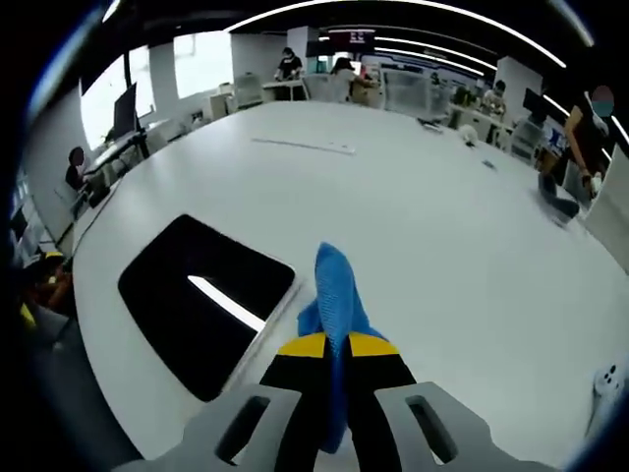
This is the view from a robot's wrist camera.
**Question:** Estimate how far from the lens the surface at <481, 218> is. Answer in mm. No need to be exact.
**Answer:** 274 mm

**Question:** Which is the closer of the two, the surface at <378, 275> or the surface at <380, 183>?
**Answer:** the surface at <378, 275>

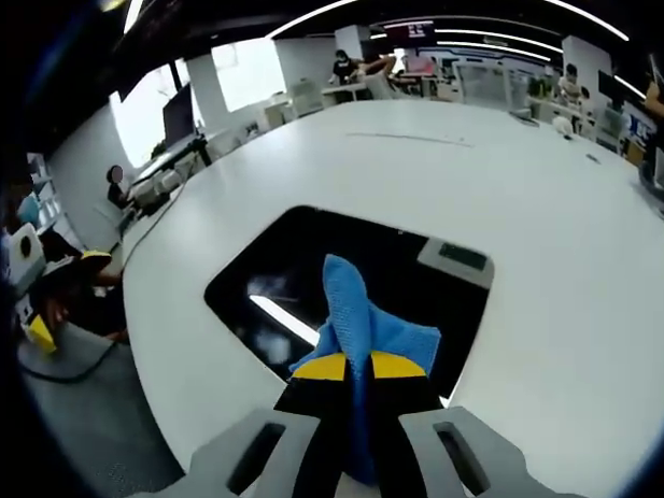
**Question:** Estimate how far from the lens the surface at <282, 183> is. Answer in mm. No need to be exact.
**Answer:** 359 mm

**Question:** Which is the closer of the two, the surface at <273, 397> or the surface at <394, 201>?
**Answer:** the surface at <273, 397>

